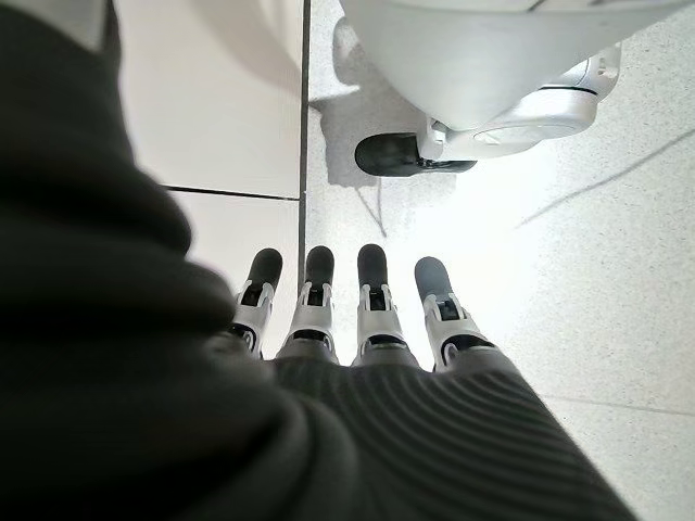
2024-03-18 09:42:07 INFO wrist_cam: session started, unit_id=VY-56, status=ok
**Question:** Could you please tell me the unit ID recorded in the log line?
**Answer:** It is VY-56.

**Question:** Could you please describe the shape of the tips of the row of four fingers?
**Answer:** The fingertips are rounded at the ends.

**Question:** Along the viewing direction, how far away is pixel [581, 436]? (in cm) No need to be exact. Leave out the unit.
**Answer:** 49

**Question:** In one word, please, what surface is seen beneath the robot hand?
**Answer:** Floor

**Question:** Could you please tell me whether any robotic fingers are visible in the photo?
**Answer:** Yes, robotic fingers are visible.

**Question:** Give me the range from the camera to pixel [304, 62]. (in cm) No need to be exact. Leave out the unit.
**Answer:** 46

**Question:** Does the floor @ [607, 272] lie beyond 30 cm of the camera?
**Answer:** Yep.

